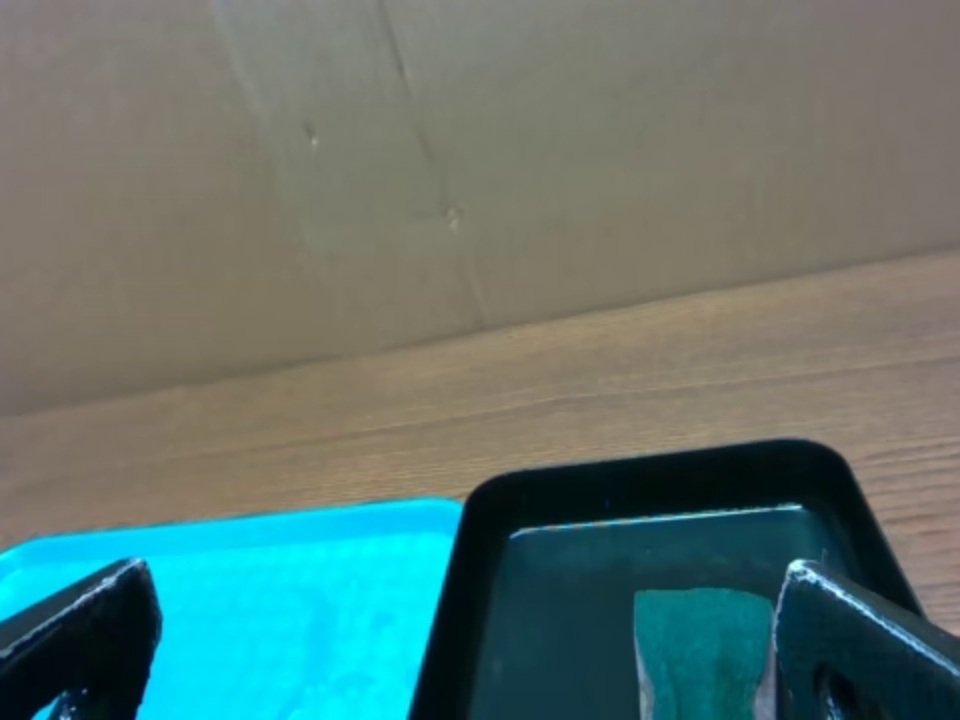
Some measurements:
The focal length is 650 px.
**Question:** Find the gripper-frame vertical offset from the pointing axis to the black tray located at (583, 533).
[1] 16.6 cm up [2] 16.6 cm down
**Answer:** 2

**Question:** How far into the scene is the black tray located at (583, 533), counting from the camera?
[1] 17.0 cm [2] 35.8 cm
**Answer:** 2

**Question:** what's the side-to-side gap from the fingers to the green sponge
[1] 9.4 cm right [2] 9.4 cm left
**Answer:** 1

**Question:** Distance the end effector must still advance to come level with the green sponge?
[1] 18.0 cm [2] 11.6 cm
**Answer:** 2

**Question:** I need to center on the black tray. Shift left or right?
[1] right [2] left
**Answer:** 1

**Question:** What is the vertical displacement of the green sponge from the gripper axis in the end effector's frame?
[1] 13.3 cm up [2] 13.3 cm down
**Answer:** 2

